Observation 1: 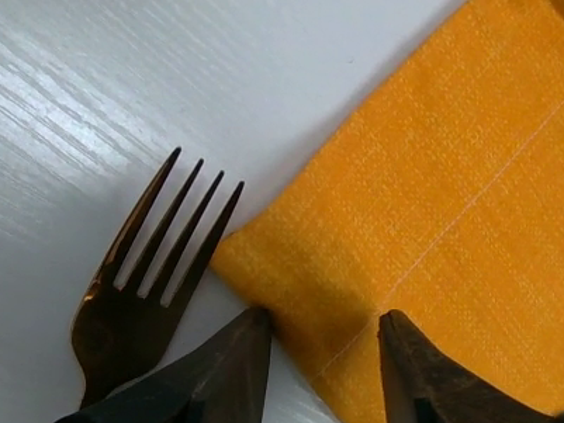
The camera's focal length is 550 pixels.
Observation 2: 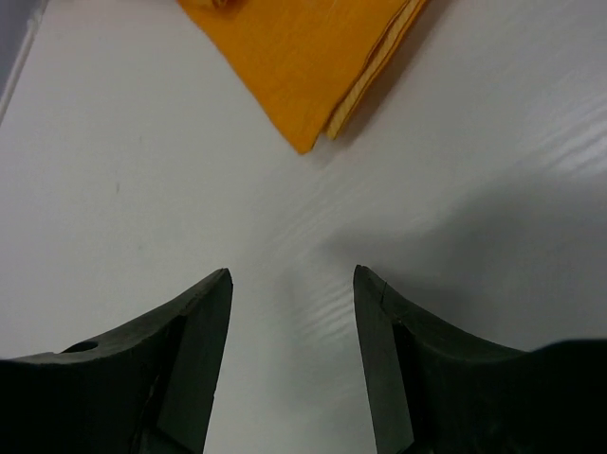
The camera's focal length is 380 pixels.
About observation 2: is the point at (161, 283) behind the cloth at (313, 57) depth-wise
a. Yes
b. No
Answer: a. Yes
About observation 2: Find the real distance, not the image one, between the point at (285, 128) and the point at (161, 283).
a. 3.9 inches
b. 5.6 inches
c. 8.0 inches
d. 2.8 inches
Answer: b. 5.6 inches
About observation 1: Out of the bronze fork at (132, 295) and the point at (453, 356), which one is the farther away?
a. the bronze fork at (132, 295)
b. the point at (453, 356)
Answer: b. the point at (453, 356)
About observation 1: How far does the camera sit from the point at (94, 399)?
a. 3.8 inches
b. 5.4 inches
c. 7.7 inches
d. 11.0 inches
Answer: b. 5.4 inches
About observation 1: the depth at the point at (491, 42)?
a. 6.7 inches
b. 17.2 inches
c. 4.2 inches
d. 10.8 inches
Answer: a. 6.7 inches
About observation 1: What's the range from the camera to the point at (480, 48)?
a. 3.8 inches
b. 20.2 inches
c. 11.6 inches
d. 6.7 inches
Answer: d. 6.7 inches
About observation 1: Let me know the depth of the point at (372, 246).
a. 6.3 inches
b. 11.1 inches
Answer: a. 6.3 inches
